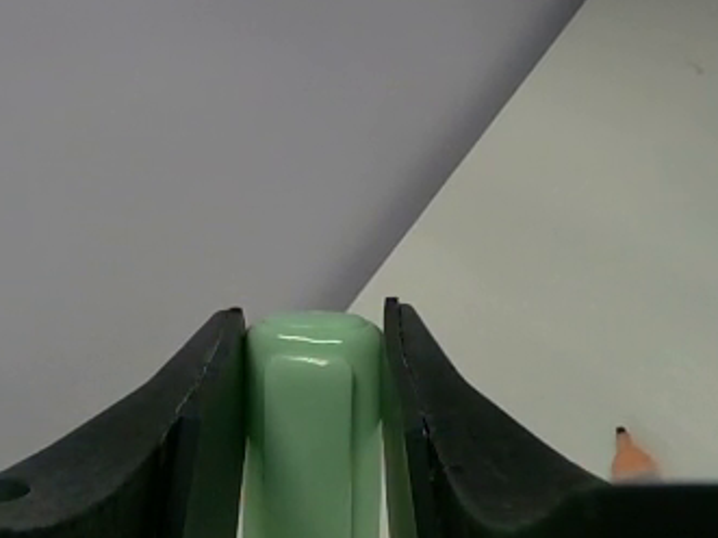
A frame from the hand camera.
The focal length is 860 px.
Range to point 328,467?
13.6 centimeters.

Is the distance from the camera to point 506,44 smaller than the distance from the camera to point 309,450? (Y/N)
N.

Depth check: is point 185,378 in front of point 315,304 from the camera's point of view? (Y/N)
Y.

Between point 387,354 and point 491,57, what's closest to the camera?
Point 387,354.

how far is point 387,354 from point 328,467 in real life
2.4 centimeters.

